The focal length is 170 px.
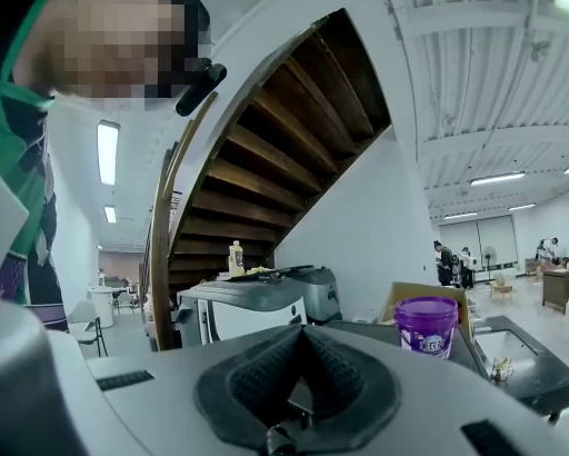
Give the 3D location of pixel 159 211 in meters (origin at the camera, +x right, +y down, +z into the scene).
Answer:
(-1.213, -0.175, 1.488)

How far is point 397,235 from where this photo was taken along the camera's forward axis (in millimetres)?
1348

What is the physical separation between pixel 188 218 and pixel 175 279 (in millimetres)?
758

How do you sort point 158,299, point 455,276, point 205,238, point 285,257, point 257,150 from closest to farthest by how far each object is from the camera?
point 257,150 < point 158,299 < point 205,238 < point 285,257 < point 455,276

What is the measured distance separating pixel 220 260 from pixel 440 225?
621.3 cm

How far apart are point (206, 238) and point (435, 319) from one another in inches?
74.42

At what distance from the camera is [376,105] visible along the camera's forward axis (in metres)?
1.310

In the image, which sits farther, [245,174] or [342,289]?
[342,289]

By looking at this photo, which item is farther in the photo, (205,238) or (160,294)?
(205,238)

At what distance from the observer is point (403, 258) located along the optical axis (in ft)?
4.201

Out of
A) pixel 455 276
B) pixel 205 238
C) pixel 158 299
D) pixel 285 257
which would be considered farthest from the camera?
pixel 455 276

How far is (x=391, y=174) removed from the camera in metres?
1.458

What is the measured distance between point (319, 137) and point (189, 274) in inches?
77.10

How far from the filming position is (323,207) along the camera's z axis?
1850 millimetres

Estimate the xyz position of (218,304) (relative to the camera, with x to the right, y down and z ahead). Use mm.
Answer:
(-301, 330, 692)

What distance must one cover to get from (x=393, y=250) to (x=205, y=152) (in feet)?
5.623

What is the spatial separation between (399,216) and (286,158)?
1159mm

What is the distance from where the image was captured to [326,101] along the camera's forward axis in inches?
45.20

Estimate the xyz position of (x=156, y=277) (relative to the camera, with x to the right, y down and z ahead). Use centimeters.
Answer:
(-119.4, 42.2, 135.2)

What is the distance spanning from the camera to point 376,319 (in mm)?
1060

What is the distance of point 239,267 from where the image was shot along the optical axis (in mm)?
976

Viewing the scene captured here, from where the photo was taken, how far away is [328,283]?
4.446 feet

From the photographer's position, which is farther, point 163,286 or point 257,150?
point 163,286
